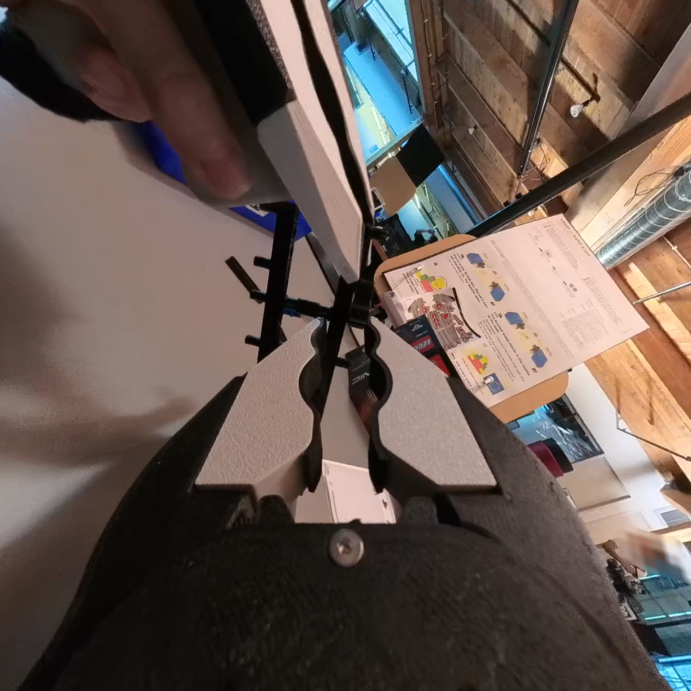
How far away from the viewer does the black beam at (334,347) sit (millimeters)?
The camera is 145 millimeters from the black beam at (334,347).
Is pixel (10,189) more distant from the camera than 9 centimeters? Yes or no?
Yes
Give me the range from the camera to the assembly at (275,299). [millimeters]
I'd estimate 138 millimeters.
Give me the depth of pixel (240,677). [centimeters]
It's 3.7 centimeters away.
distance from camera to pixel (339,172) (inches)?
3.9 inches from the camera.
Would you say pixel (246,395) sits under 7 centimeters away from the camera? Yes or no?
No
